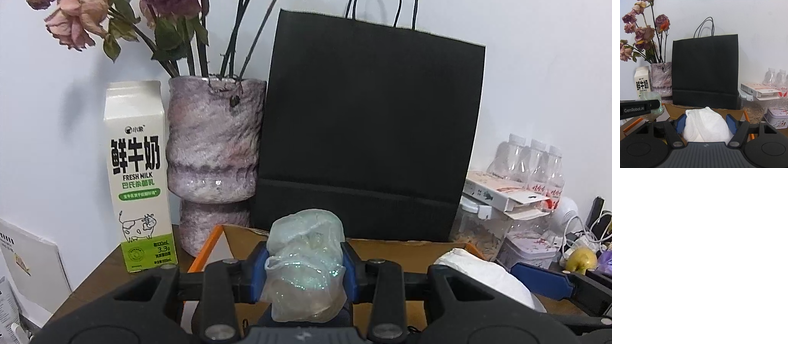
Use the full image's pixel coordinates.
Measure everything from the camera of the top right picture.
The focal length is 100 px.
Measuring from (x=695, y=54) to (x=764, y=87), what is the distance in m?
0.27

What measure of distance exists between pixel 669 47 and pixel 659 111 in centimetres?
38.6

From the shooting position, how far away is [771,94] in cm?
24.6

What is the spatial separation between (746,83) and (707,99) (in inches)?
6.95

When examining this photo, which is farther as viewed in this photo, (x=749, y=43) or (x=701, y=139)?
(x=749, y=43)

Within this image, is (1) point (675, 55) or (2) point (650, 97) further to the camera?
(1) point (675, 55)

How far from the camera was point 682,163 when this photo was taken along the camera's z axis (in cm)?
3.5

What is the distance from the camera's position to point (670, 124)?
82 mm

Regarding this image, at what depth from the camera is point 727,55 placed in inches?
11.26

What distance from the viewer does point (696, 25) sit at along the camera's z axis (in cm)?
40.2

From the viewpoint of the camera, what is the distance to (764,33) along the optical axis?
32.9cm

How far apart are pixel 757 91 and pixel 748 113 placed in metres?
0.10

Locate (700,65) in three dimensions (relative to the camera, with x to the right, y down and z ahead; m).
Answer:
(-0.012, -0.063, 0.327)

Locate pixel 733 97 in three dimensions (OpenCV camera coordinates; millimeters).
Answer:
(98, 44, 304)

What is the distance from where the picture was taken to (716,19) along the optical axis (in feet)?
1.23

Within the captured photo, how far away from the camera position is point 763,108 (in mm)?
300

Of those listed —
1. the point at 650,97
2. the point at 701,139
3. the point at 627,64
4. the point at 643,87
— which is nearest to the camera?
the point at 701,139
